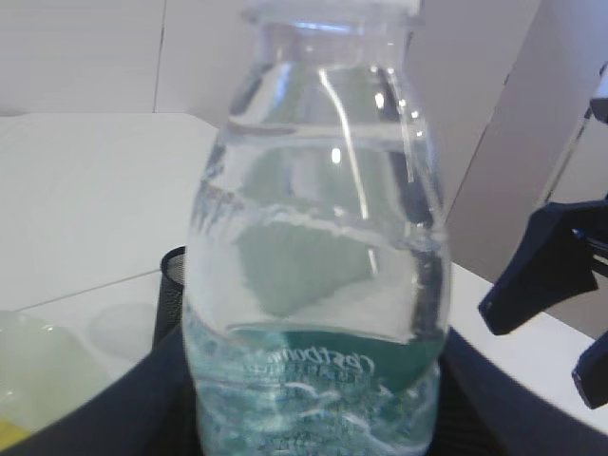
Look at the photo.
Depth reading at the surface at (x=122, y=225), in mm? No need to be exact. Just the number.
689
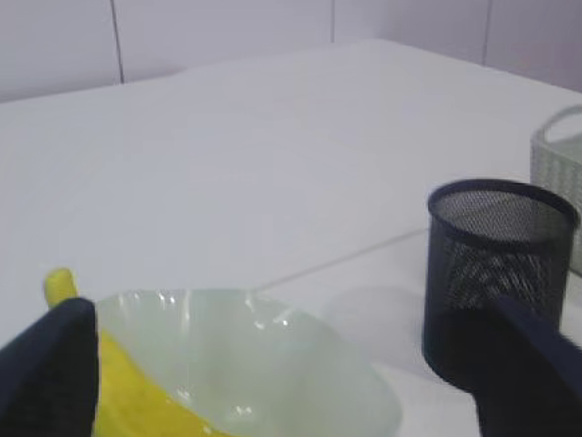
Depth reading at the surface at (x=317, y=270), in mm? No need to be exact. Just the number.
526
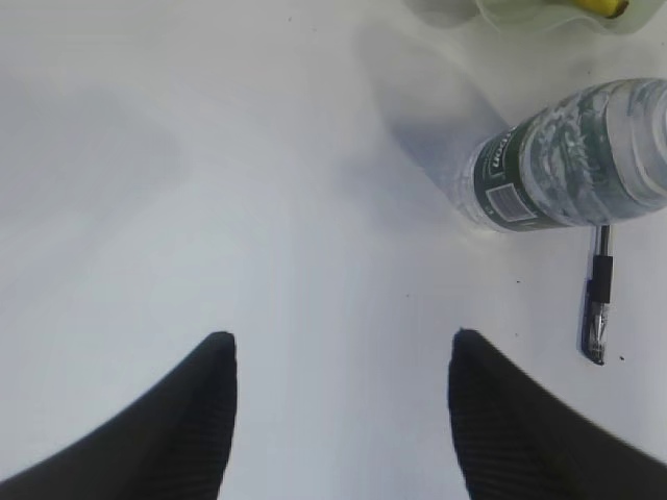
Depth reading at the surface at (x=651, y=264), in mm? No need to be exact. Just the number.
338
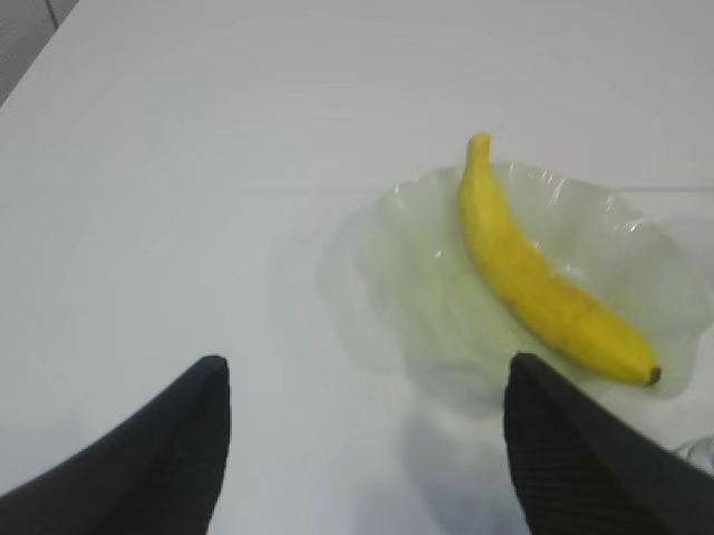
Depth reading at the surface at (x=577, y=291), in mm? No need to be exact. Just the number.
366
